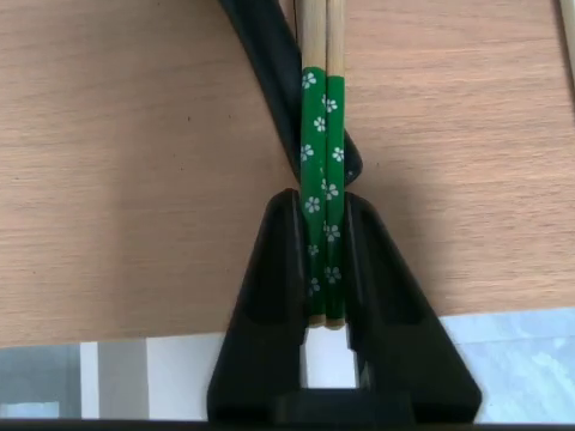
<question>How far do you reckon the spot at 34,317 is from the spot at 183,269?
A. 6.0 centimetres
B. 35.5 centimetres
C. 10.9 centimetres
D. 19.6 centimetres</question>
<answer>A. 6.0 centimetres</answer>
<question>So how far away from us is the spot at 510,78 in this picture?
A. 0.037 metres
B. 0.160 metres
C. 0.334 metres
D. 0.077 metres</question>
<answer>B. 0.160 metres</answer>
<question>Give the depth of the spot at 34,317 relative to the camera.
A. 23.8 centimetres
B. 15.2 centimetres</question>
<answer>B. 15.2 centimetres</answer>
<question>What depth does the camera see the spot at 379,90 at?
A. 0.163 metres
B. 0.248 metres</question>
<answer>A. 0.163 metres</answer>
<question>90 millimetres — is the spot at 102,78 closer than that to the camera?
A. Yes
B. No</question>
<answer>B. No</answer>
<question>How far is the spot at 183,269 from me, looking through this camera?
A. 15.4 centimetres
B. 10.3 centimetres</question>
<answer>A. 15.4 centimetres</answer>
